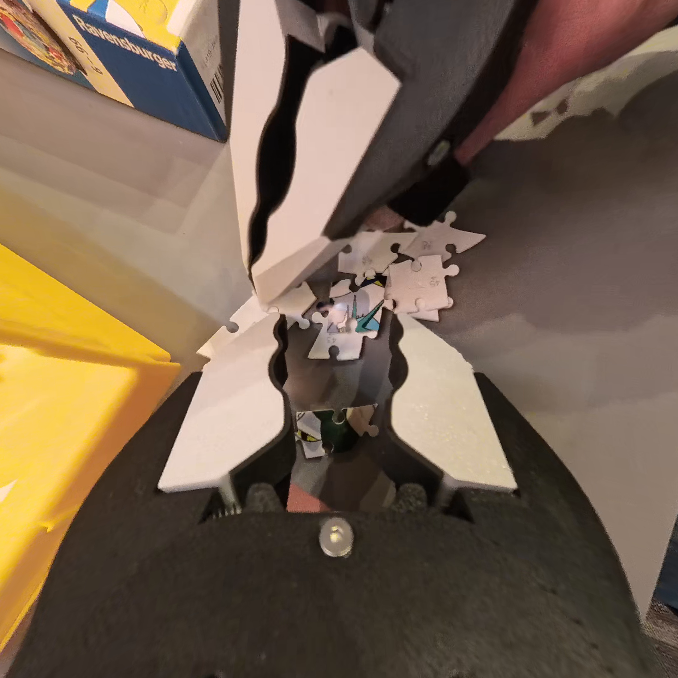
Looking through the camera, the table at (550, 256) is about 0.148 meters away.
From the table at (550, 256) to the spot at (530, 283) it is 0.018 meters.
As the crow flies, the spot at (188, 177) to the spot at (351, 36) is 0.108 meters.
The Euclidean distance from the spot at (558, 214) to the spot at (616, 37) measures 0.098 meters.
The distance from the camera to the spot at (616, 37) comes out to 0.065 meters.
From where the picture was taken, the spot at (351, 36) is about 0.086 meters away.
